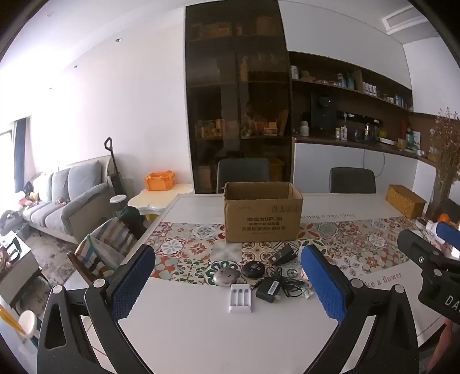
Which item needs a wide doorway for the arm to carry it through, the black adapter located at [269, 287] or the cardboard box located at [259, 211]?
the cardboard box

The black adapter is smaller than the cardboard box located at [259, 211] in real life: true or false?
true

